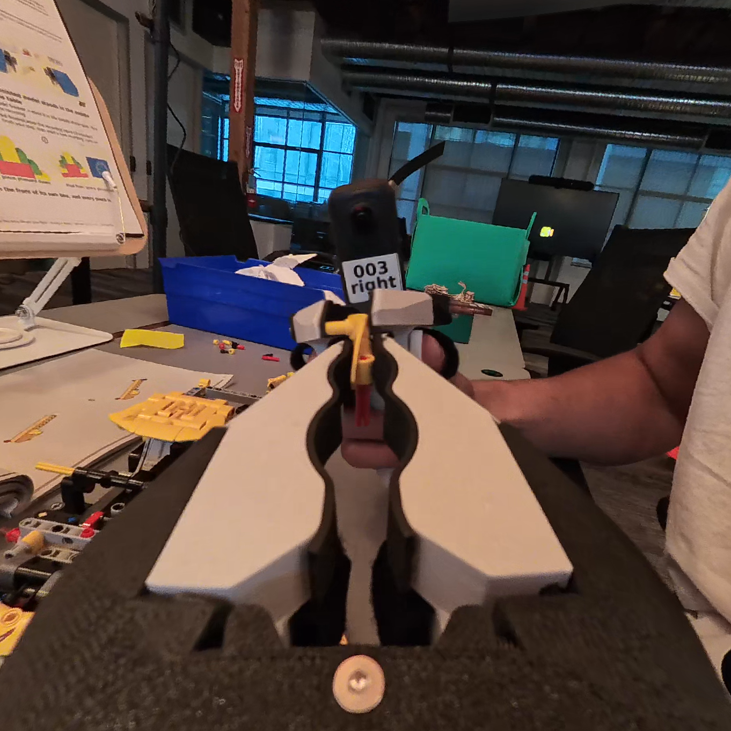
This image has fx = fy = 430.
how much farther the blue bin at pixel 239,297 is than the surface at 79,592: 59.5 centimetres.
the surface at 75,301 camera range: 232.5 centimetres.
the surface at 404,7 depth (from camera): 487.0 centimetres.
the surface at 422,39 camera range: 510.7 centimetres.
z offset the surface at 56,402 from the surface at 289,451: 31.1 centimetres.
the surface at 516,608 distance to camera: 6.0 centimetres.
the surface at 422,39 distance from the blue bin at pixel 239,297: 576.9 centimetres.
